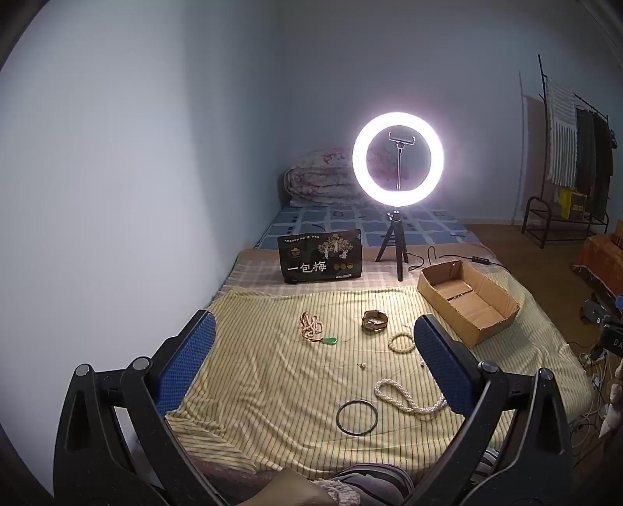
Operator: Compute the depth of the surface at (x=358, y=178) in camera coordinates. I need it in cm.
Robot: roughly 60.8 centimetres
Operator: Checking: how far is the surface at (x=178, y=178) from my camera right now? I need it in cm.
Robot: roughly 50.9 centimetres
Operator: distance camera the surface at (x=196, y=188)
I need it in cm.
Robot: roughly 58.9 centimetres
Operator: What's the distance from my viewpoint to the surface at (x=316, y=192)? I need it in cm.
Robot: roughly 141.8 centimetres
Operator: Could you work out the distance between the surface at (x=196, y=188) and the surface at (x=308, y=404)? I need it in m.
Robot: roughly 0.583 metres
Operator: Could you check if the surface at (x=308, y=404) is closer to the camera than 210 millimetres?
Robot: no
